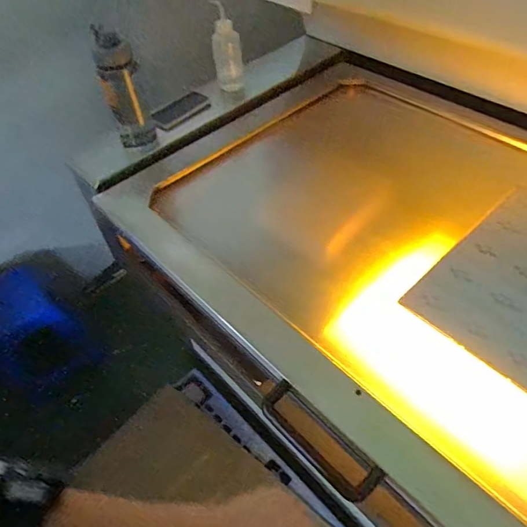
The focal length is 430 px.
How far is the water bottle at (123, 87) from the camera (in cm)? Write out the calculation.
Edge pixels: (100, 25), (136, 148)
Actual size ~ 28.7 cm
Apparent size = sqrt((136 - 100)**2 + (148 - 25)**2) = 128 px
Depth = focal length * actual size / apparent size = 430 * 28.7 / 128 = 96.4 cm
